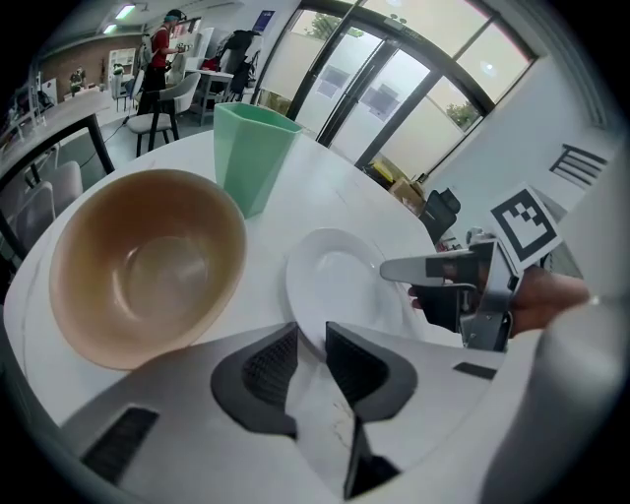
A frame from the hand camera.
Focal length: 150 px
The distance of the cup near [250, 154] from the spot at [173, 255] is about 3.9 inches.
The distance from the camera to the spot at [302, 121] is 86.6 inches.
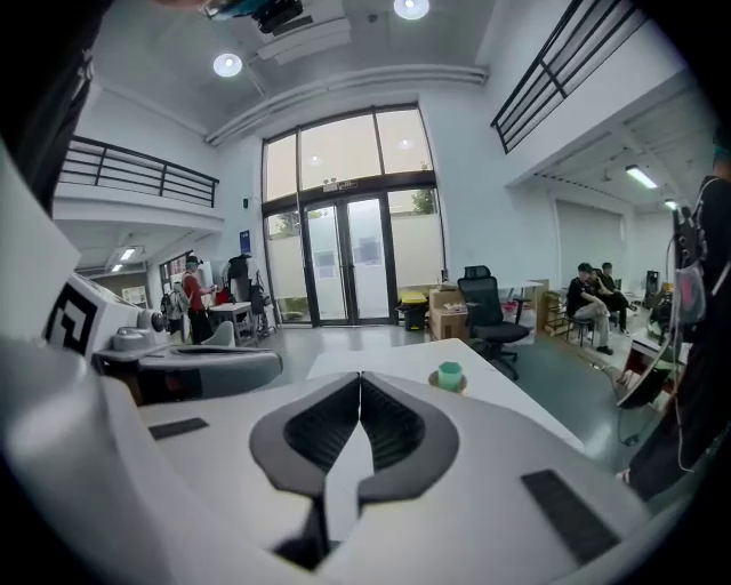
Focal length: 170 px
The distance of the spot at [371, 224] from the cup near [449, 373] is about 115.6 inches.
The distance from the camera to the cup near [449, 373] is 17.1 inches.
